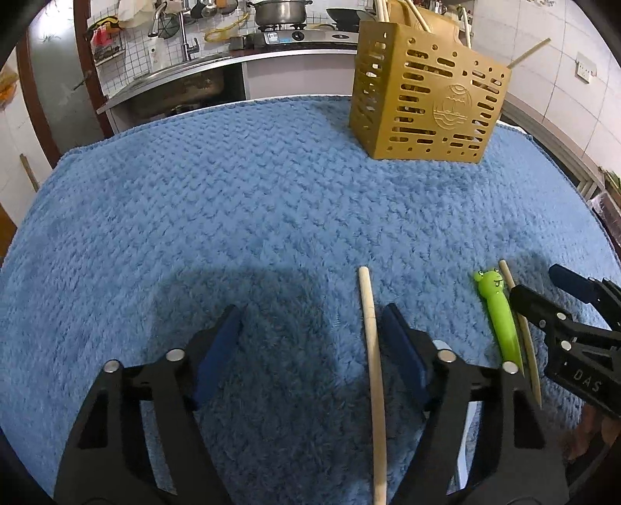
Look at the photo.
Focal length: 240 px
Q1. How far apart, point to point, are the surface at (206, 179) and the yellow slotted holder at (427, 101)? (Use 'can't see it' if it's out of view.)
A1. Roughly 0.203 m.

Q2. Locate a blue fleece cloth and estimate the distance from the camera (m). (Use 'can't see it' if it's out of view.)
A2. (232, 217), 0.159 m

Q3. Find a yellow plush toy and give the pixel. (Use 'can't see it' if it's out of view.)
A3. can't see it

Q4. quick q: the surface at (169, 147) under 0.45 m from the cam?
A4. Yes.

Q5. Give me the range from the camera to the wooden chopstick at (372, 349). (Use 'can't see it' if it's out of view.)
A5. Roughly 0.106 m.

